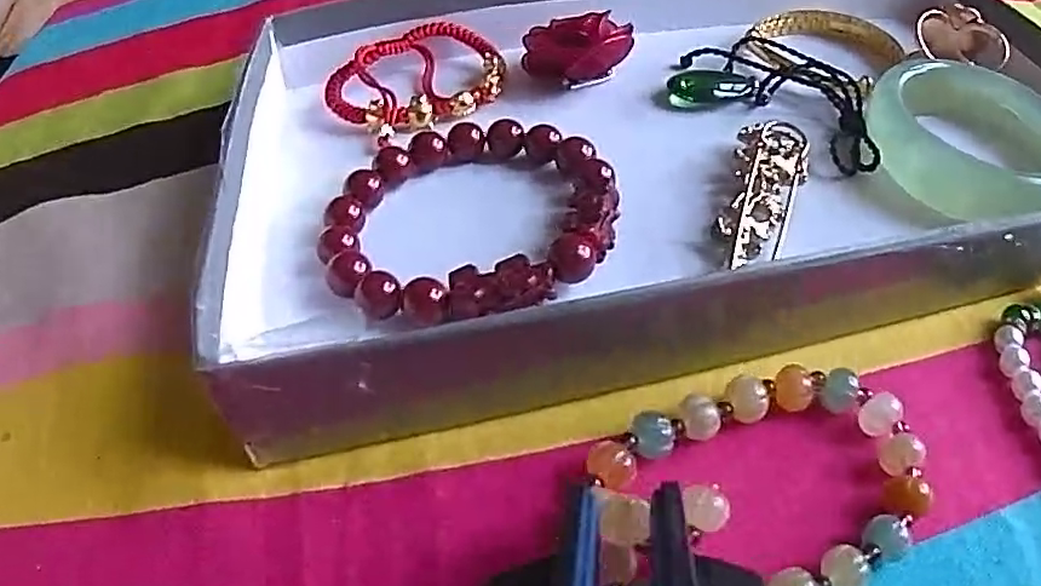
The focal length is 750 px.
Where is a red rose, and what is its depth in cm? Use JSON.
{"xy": [569, 52], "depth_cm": 23.0}
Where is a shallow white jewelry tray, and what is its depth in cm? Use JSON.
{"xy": [300, 368], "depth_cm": 12.6}
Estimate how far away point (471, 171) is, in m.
0.211
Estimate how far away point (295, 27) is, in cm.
23.3
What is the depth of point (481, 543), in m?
0.137
